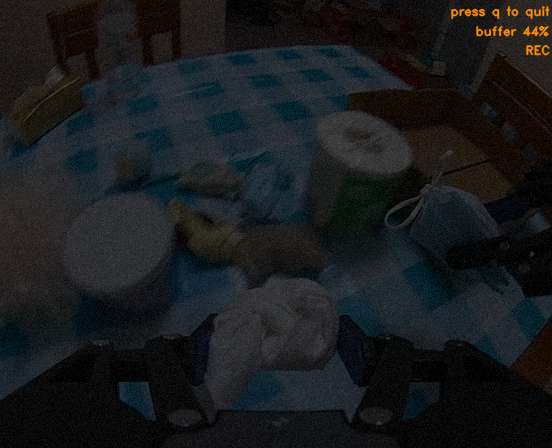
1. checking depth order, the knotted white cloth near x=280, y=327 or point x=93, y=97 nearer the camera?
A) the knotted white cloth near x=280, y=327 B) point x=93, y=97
A) the knotted white cloth near x=280, y=327
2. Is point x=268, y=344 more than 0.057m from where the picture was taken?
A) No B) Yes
B) Yes
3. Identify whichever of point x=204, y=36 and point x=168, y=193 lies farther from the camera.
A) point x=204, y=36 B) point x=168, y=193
A) point x=204, y=36
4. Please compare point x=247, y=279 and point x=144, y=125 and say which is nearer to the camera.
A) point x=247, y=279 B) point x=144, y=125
A) point x=247, y=279
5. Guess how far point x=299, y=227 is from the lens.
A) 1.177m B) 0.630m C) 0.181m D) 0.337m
D) 0.337m
